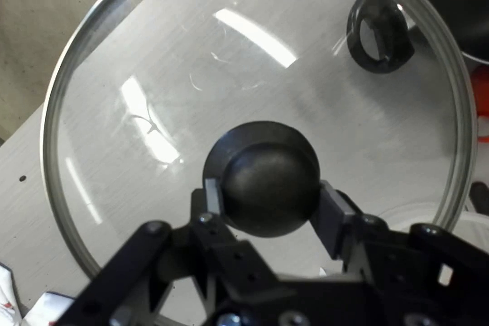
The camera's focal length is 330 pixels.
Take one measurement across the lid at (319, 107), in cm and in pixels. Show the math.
Real size ≈ 25.1 cm
Endpoints: (41, 145), (470, 87)
Apparent size = √((470 - 41)² + (145 - 87)²) = 433 px
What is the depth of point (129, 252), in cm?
10.5
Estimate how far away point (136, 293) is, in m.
0.09
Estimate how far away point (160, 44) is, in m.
0.42
